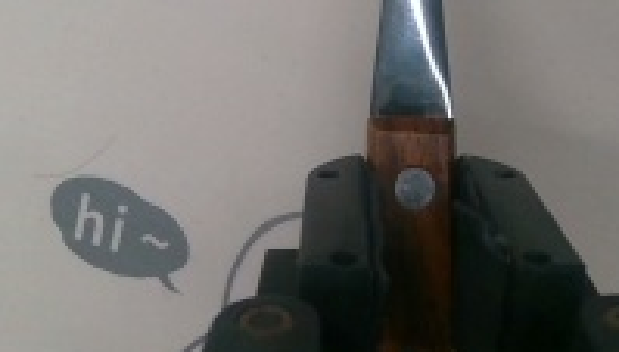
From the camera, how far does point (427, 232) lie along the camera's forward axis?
8.8cm

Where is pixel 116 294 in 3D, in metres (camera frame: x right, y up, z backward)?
(-0.041, -0.025, -0.147)

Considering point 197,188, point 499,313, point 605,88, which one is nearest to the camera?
point 499,313

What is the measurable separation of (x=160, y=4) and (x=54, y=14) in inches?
0.94

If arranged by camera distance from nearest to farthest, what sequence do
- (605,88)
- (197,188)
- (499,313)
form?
1. (499,313)
2. (605,88)
3. (197,188)

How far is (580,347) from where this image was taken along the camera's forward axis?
0.223ft

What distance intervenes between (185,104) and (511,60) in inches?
2.55

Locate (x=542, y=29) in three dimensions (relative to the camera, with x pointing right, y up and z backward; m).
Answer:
(0.043, 0.027, -0.120)

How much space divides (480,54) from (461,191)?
0.138 feet

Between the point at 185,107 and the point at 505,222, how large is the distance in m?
0.080

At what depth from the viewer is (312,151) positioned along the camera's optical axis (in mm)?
133

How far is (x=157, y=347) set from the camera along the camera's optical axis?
0.477 ft

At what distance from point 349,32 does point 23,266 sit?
87 millimetres

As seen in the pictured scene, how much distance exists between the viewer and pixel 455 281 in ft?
0.286

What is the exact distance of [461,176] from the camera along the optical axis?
0.306ft

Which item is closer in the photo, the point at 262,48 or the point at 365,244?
the point at 365,244

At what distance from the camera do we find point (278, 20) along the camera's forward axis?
13.3 centimetres

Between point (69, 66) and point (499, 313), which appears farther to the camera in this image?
point (69, 66)

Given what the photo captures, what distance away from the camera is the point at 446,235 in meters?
0.088

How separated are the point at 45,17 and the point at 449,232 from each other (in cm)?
10.1

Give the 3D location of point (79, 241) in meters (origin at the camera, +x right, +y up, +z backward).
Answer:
(-0.049, -0.014, -0.148)

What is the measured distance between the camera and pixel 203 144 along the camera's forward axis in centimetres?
13.9

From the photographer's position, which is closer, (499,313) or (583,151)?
(499,313)
